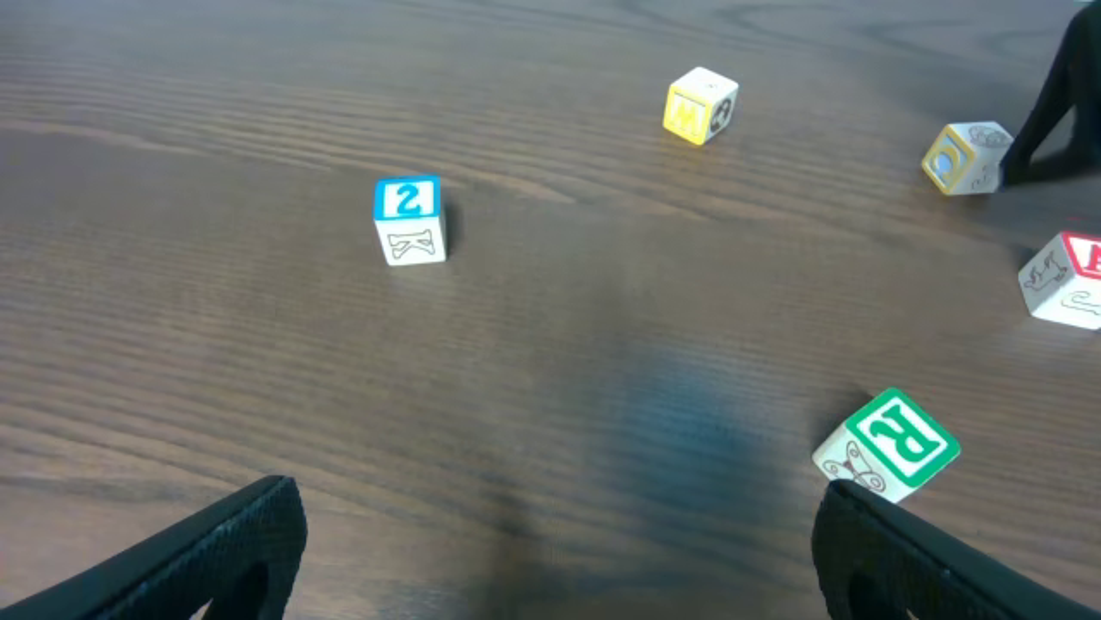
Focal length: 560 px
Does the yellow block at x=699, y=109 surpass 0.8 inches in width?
Yes
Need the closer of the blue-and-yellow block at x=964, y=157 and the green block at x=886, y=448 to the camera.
The green block is in front.
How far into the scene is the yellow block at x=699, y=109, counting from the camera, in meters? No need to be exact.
0.33 meters from the camera.
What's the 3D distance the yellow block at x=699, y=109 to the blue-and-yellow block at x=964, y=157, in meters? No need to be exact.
Around 0.15 meters, point to point.
